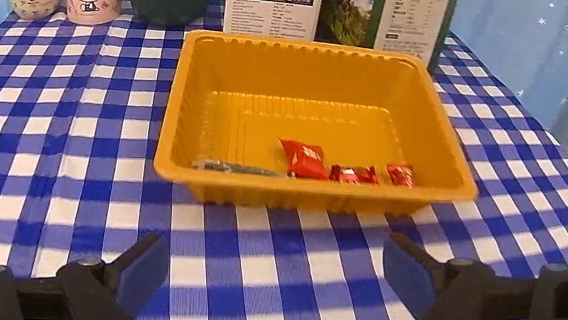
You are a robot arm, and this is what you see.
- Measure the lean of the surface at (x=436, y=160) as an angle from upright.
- approx. 13 degrees
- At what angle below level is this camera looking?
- approx. 43 degrees
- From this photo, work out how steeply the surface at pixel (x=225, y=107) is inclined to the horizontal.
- approx. 3 degrees
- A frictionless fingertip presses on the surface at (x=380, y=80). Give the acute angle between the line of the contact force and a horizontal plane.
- approx. 11 degrees
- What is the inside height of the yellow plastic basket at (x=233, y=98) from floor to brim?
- approx. 6.6 centimetres
